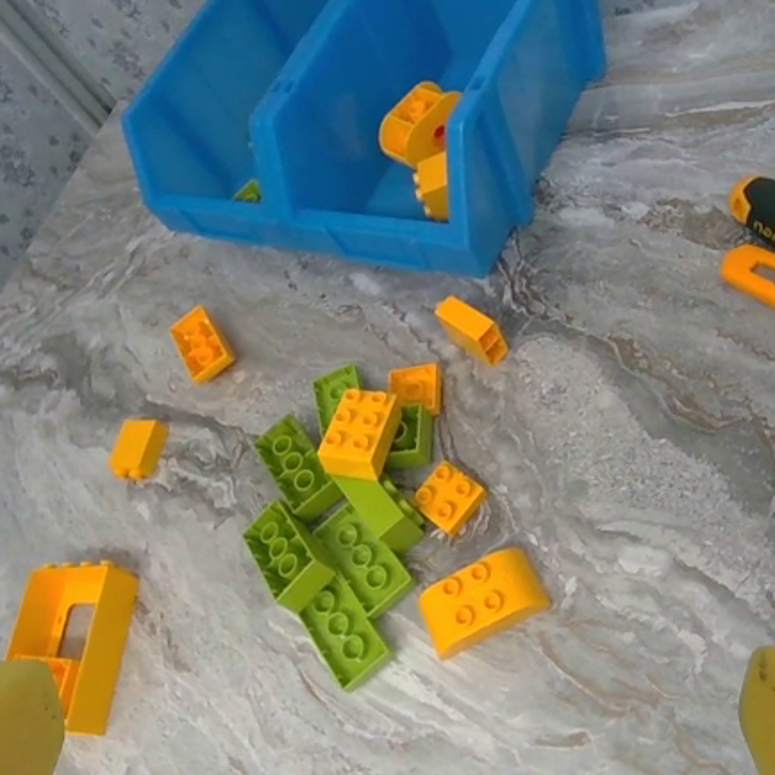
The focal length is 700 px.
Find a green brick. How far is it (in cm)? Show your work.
Location: (374, 572)
Edge pixels: (340, 574), (385, 544)
Size in the image = √((385 - 340)² + (574 - 544)²) = 54 px
Actual size ≈ 3.1 cm
Distance from the camera = focal length · actual size / size in the image = 700 · 3.1 / 54 = 40.2 cm
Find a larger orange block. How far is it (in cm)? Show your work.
Location: (495, 591)
Edge pixels: (426, 627), (535, 572)
Size in the image = √((535 - 426)² + (627 - 572)²) = 122 px
Actual size ≈ 6.1 cm
Distance from the camera = focal length · actual size / size in the image = 700 · 6.1 / 122 = 35.0 cm
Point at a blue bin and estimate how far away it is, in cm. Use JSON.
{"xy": [286, 118], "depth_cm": 45.1}
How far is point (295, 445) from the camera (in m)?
0.44
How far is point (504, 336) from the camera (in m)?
0.43
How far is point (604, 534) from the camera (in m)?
0.35
